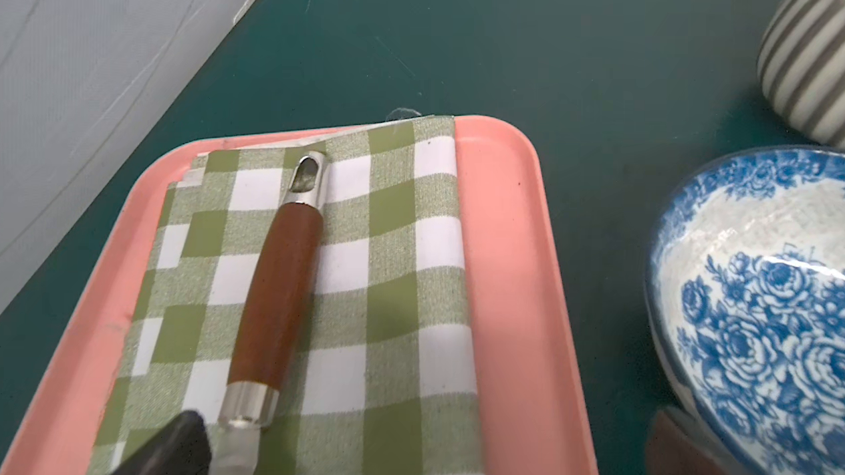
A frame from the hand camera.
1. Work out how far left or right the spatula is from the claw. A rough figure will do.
6 cm left.
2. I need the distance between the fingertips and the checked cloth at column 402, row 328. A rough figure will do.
Around 9 cm.
